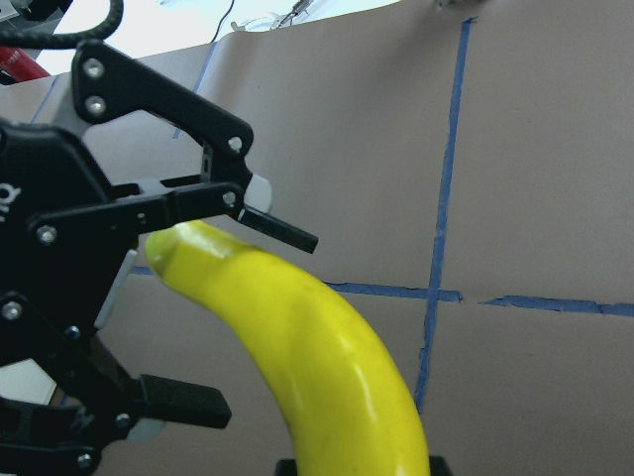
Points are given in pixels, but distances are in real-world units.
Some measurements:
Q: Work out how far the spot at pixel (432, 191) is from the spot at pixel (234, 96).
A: ~0.343 m
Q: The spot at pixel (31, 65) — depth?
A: ~1.058 m
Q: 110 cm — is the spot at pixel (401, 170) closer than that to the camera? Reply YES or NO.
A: YES
